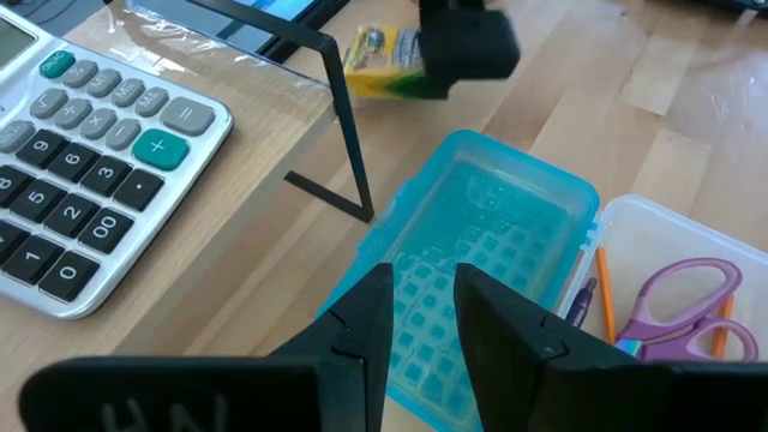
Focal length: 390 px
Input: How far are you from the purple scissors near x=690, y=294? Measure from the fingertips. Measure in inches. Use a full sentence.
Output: Right now, the purple scissors near x=690, y=294 is 11 inches from the gripper tips.
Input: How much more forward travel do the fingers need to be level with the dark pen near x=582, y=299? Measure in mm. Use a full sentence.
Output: Along the gripper's pointing direction, the dark pen near x=582, y=299 lies ahead of the fingertips by 154 millimeters.
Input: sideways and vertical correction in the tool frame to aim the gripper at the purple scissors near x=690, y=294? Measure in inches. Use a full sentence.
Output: To center the purple scissors near x=690, y=294 on the tool axis, the gripper moves 8 inches to the right and 4 inches down.
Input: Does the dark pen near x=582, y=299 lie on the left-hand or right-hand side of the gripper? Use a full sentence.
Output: Relative to the end effector, the dark pen near x=582, y=299 falls on the right.
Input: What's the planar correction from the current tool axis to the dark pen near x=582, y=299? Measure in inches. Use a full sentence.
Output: To line the gripper up with the dark pen near x=582, y=299 in its own frame, it should move 5 inches to the right and 4 inches down.
